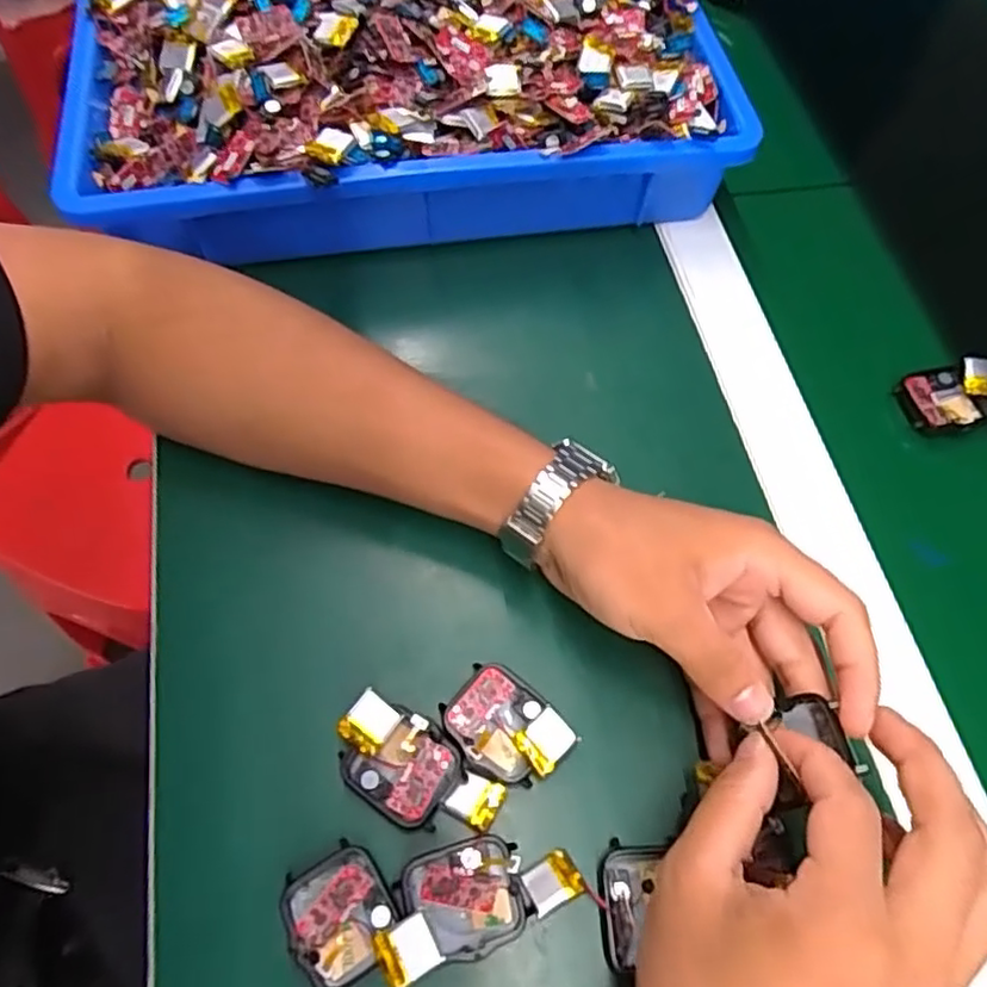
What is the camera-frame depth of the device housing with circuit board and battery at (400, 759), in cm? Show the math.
Edge pixels: (339, 719), (446, 797)
Actual span parallel to the image plane ≈ 5.3 cm
Span in the image = √((446 - 339)² + (797 - 719)²) = 132 px
Focal length ≈ 740 px
Depth = focal length · actual span / span in the image = 740 · 5.3 / 132 = 29.7 cm
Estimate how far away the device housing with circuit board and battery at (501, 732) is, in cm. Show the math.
Edge pixels: (457, 691), (553, 772)
Actual span parallel to the image plane ≈ 5.2 cm
Span in the image = √((553 - 457)² + (772 - 691)²) = 126 px
Depth = focal length · actual span / span in the image = 740 · 5.2 / 126 = 30.5 cm
